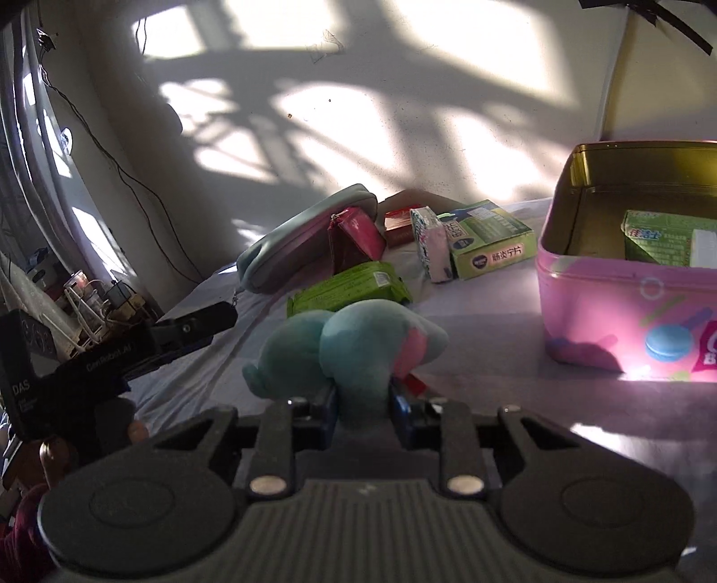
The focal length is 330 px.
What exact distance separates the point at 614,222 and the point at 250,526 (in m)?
0.380

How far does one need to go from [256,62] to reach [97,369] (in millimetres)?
506

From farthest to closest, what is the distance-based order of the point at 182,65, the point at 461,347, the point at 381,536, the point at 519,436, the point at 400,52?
the point at 182,65 → the point at 400,52 → the point at 461,347 → the point at 519,436 → the point at 381,536

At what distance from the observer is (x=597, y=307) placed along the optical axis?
138 mm

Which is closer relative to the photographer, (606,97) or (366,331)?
(366,331)

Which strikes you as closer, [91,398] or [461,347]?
[91,398]

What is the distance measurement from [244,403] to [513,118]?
1.449 ft

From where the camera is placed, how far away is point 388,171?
0.465 meters

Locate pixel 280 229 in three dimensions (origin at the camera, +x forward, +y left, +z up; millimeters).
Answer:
(412, 112, 103)

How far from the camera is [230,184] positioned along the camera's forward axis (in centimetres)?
59.5

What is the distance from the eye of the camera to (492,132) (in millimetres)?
365

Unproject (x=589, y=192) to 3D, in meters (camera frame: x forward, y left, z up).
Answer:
(0.330, -0.277, 0.145)

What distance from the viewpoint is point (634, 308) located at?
0.122m

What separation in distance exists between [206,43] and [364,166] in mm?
382

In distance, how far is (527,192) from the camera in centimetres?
39.7

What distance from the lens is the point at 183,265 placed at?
79.6cm

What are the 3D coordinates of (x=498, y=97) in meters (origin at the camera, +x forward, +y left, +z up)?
(0.330, -0.164, 0.264)

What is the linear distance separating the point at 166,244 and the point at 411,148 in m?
0.689

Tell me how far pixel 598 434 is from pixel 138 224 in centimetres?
95.7

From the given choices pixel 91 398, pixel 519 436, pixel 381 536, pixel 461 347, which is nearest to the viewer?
pixel 381 536

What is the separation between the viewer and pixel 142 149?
0.613m

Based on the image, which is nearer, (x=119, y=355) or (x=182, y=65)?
(x=119, y=355)

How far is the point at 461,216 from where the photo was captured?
35.2cm
